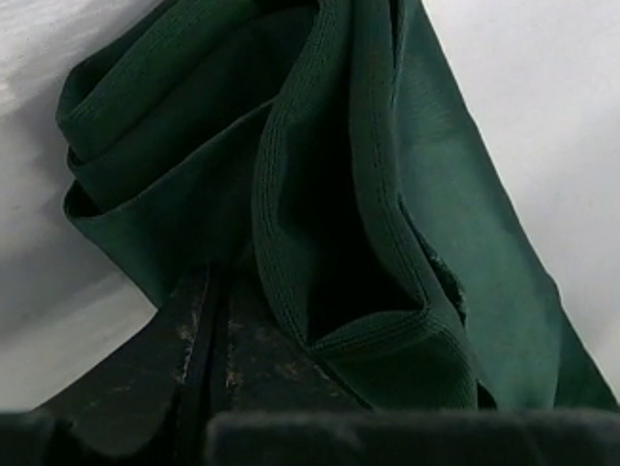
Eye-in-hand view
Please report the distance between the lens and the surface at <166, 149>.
132 millimeters
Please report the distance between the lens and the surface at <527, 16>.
215 millimeters
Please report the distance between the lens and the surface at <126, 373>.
90 millimeters
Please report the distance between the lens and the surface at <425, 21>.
159 millimeters
